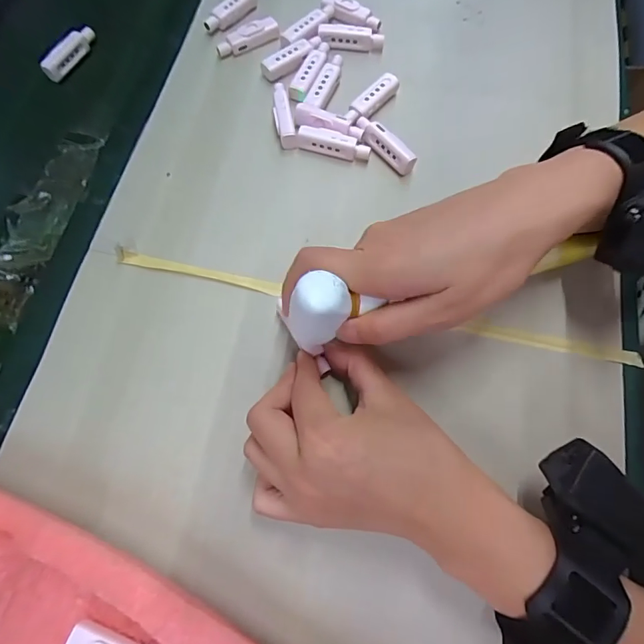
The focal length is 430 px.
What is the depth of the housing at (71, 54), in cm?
37.7
